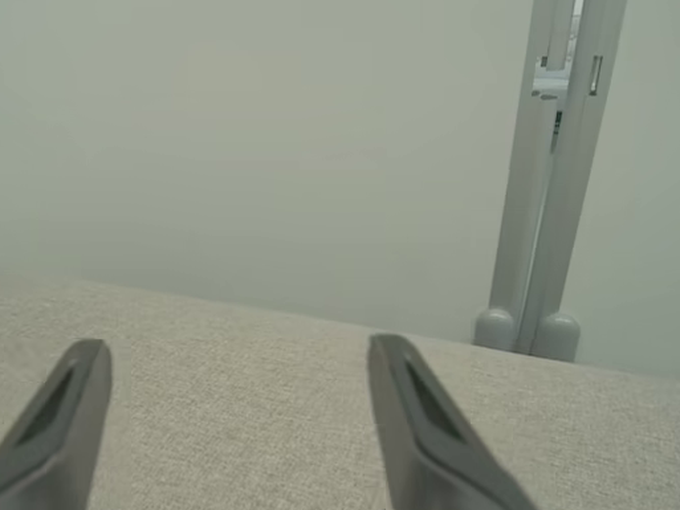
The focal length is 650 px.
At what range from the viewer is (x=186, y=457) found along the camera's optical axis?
29.7 centimetres

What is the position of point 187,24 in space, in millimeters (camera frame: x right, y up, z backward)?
(-149, 226, -639)

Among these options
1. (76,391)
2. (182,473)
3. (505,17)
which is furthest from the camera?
(505,17)

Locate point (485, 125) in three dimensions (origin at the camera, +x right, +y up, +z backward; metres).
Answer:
(0.127, 0.115, -0.631)

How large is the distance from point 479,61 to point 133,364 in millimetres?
409

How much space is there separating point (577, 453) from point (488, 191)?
367 mm

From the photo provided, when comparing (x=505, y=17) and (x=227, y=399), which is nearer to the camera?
(x=227, y=399)

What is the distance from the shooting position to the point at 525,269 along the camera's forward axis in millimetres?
685

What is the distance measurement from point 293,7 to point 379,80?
10.3 cm

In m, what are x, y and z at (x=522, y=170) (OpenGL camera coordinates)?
(0.163, 0.076, -0.645)

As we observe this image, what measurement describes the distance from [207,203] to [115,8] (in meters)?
0.219

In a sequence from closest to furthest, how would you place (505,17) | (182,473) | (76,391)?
(76,391)
(182,473)
(505,17)

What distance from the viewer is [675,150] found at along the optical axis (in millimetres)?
617

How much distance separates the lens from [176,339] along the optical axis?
1.332ft

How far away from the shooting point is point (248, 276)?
743mm

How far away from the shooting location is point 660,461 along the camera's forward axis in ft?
1.060

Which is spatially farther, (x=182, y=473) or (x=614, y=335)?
(x=614, y=335)

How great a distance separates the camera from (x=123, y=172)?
721 millimetres

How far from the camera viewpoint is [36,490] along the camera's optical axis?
7.4cm

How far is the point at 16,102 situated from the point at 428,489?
2.503 feet

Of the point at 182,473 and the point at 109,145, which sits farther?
the point at 109,145

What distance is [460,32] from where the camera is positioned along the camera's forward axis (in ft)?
1.977

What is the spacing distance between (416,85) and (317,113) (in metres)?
0.095
